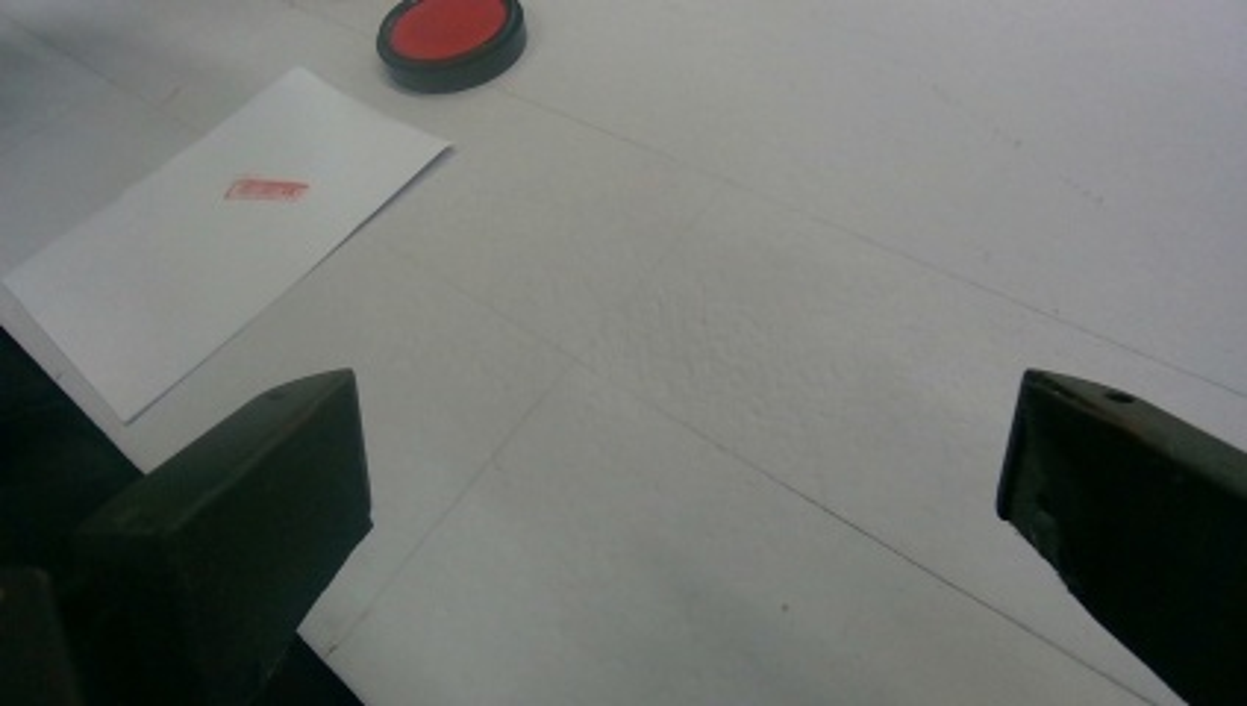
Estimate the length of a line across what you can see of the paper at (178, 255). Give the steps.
Actual size ≈ 15.0 cm
Edges: (63, 352), (359, 105)
Size in the image = sqrt((359 - 63)^2 + (352 - 105)^2) = 386 px
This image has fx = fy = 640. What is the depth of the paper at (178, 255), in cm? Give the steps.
Distance from the camera = focal length * actual size / size in the image = 640 * 15.0 / 386 = 24.9 cm
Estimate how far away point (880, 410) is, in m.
0.185
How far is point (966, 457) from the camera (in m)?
0.175
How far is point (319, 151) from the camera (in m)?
0.274
